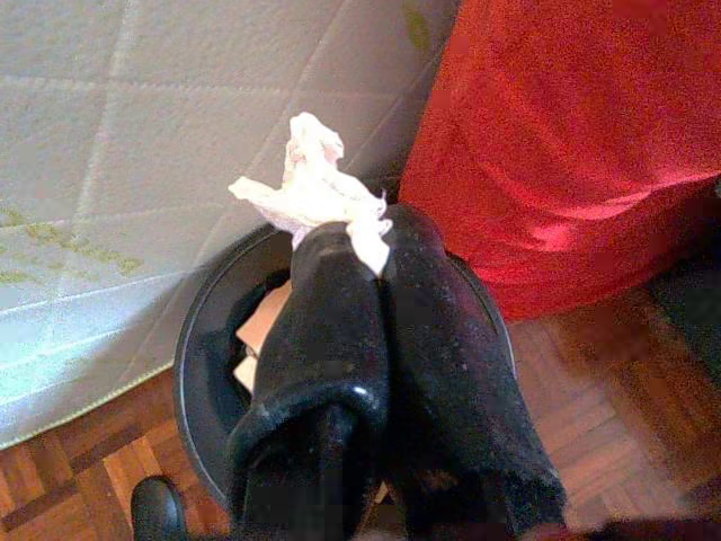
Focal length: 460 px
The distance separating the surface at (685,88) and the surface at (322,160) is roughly 0.121 meters.
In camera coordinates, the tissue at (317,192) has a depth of 0.096 meters.
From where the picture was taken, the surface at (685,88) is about 0.142 meters away.
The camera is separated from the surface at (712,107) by 0.143 meters.
